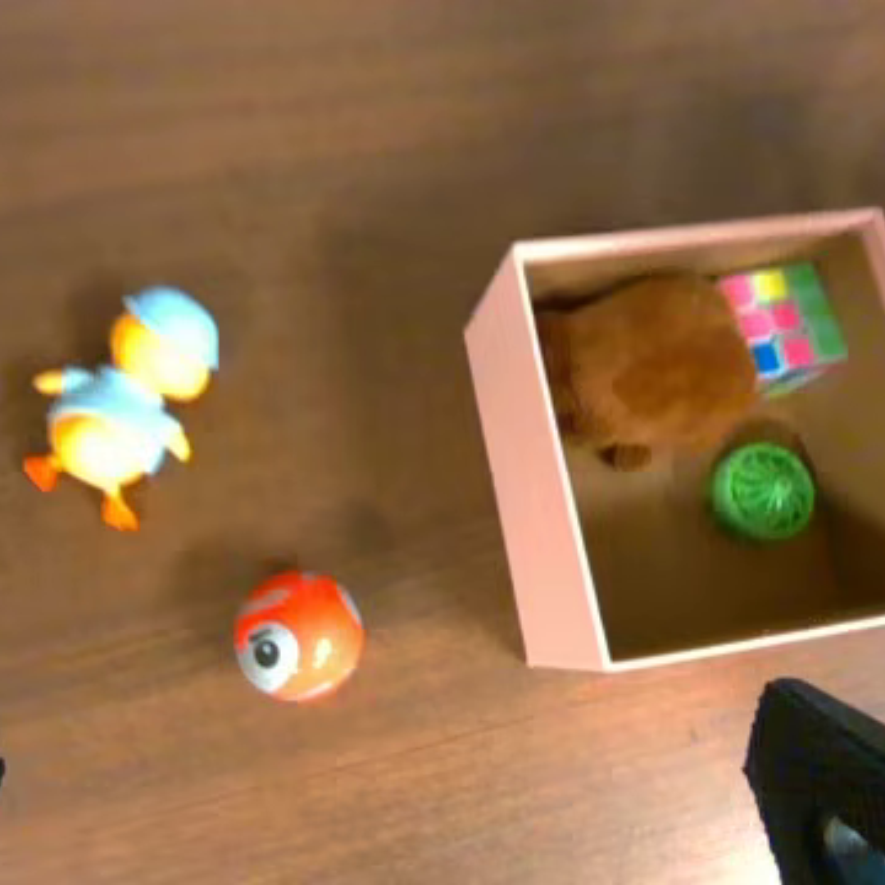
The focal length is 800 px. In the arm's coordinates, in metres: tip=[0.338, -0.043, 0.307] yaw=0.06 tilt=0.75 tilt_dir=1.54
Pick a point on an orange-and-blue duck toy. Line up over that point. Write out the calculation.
Orange-and-blue duck toy: pixel (116, 431)
Where the gripper would land: (320, 693)
Gap right in the image ~ -0.101 m
Gap up in the image ~ 0.118 m
Image right, in the arm's axes = (cos(yaw), sin(yaw)) = (cos(0.06), sin(0.06)) = (0.998, 0.060)
Image up, in the arm's axes = (-sin(yaw), cos(yaw)) = (-0.060, 0.998)
Move = gap right * image right + gap up * image up = -0.101 * (0.998, 0.060) + 0.118 * (-0.060, 0.998) = (-0.108, 0.112) m
New position = tip + move = (0.338, -0.043) + (-0.108, 0.112) = (0.230, 0.069) m
Length of the move = sqrt((-0.108)**2 + 0.112**2) = 0.156 m
Lined up already (within 0.02 m)? 0.156 >= 0.02, so no
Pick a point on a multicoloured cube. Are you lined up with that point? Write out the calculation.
Multicoloured cube: pixel (778, 298)
Where the gripper would land: (320, 693)
Gap right in the image ~ 0.233 m
Gap up in the image ~ 0.200 m
Image right, in the arm's axes = (cos(yaw), sin(yaw)) = (cos(0.06), sin(0.06)) = (0.998, 0.060)
Image up, in the arm's axes = (-sin(yaw), cos(yaw)) = (-0.060, 0.998)
Move = gap right * image right + gap up * image up = 0.233 * (0.998, 0.060) + 0.200 * (-0.060, 0.998) = (0.221, 0.214) m
New position = tip + move = (0.338, -0.043) + (0.221, 0.214) = (0.559, 0.171) m
Length of the move = sqrt(0.221**2 + 0.214**2) = 0.308 m
Lined up (within 0.02 m)? 0.308 >= 0.02, so no
